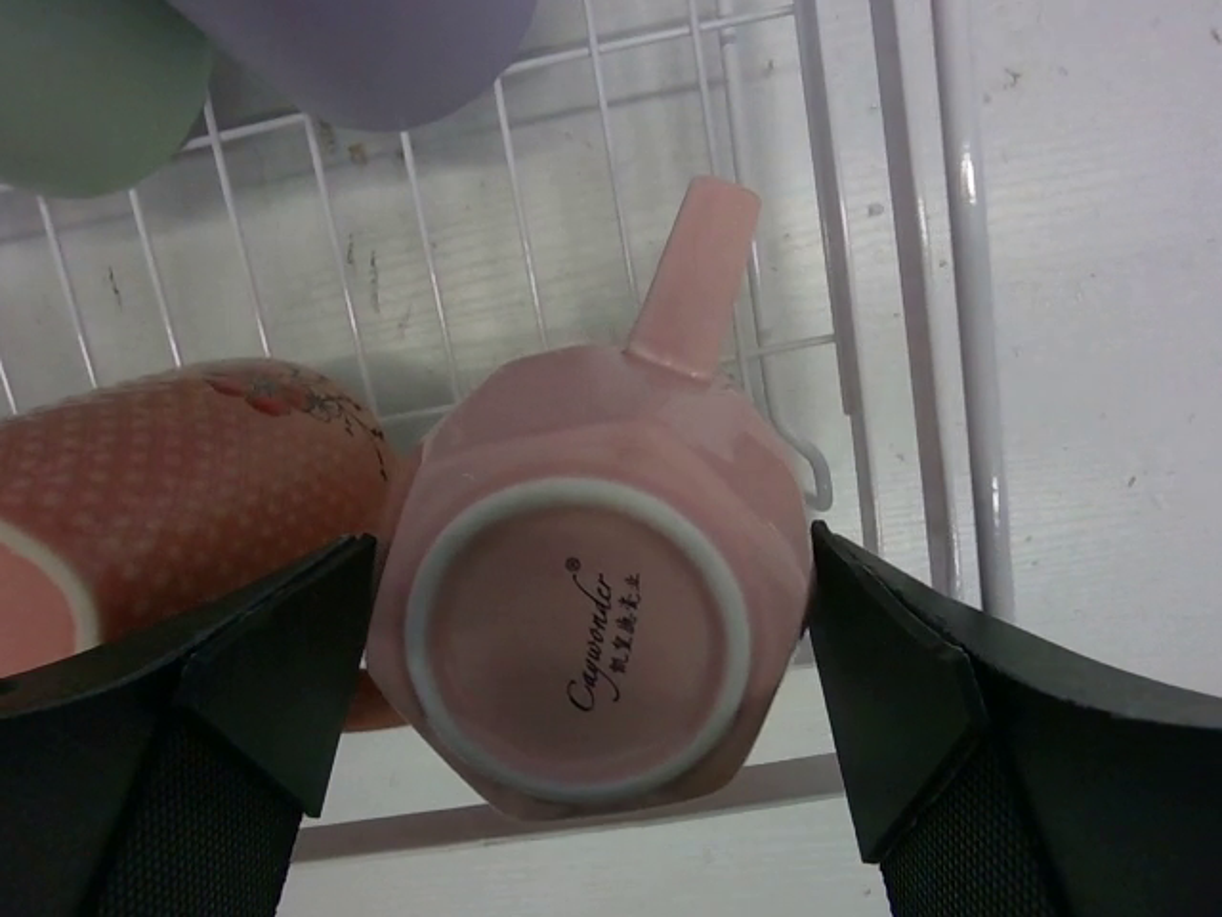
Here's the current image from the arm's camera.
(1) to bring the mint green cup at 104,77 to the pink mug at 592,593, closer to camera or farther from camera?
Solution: Closer.
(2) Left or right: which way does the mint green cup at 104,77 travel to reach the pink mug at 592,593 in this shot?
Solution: Right.
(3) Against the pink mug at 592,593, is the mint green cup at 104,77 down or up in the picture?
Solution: Up.
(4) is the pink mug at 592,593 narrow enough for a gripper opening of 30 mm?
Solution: Nope.
